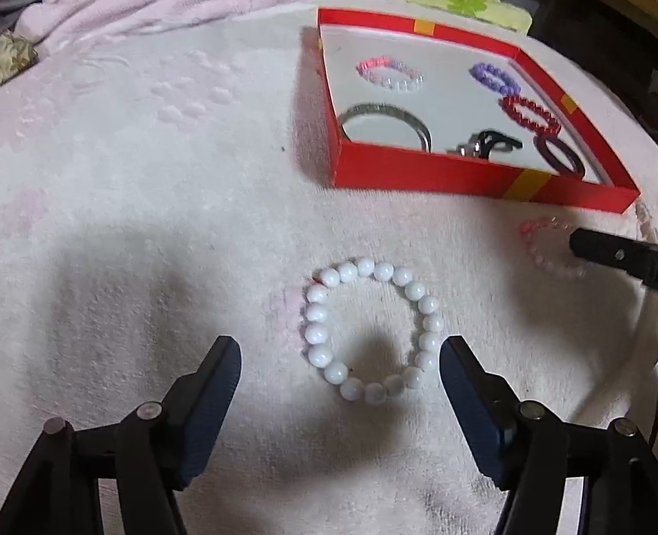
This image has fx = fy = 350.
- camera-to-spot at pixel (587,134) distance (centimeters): 26
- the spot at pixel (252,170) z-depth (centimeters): 20
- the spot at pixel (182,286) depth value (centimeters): 15
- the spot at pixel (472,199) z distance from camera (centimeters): 20
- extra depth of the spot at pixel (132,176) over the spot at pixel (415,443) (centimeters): 5
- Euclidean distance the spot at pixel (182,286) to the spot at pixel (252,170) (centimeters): 8
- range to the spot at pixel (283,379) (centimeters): 14
